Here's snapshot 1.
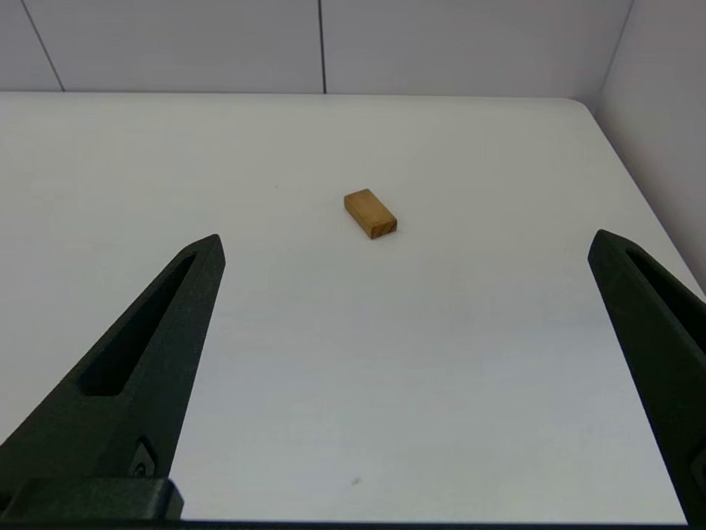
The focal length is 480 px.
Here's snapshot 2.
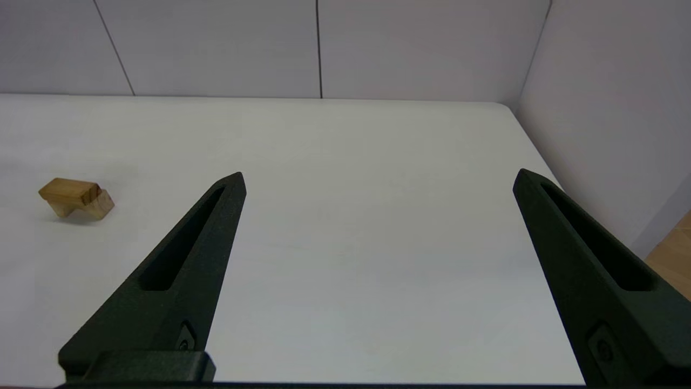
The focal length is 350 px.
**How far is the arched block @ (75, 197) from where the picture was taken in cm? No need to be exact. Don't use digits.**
Forty centimetres.

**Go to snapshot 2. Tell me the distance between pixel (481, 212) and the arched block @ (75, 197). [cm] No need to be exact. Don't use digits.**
Forty-nine centimetres.

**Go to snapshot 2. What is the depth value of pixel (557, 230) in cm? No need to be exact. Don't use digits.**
Nine centimetres.

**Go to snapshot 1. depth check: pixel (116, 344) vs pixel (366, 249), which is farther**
Pixel (366, 249).

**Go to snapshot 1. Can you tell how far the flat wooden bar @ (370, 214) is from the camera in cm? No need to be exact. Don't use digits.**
Forty-six centimetres.

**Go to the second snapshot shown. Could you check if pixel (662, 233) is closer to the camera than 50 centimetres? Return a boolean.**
True

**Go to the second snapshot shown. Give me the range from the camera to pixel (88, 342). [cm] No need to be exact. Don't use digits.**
Six centimetres.

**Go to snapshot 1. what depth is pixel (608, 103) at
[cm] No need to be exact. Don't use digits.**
Sixty-two centimetres.

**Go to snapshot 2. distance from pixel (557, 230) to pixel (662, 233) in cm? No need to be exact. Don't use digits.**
Thirty-nine centimetres.

